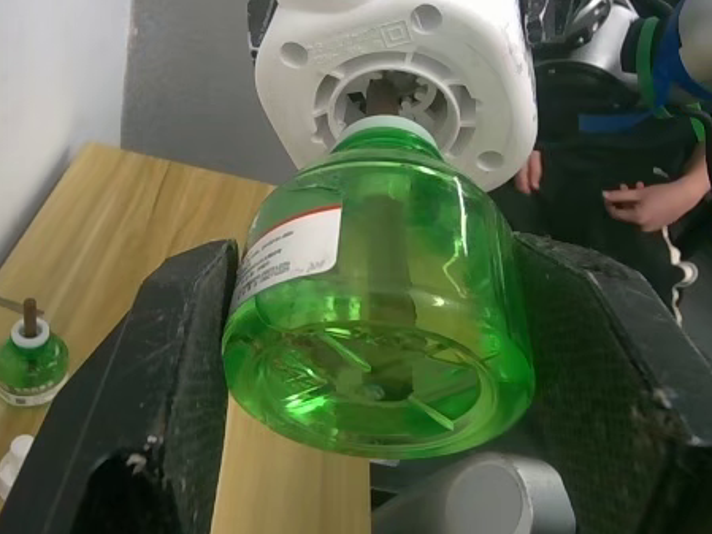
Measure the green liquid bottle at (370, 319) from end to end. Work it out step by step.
Real size ~ 5.2 cm
Opposite edges: (342, 137), (393, 460)
Size in pixels = sqrt((393 - 342)**2 + (460 - 137)**2) = 327 px
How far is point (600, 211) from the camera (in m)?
1.021
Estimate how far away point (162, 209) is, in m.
0.562
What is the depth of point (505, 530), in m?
0.378
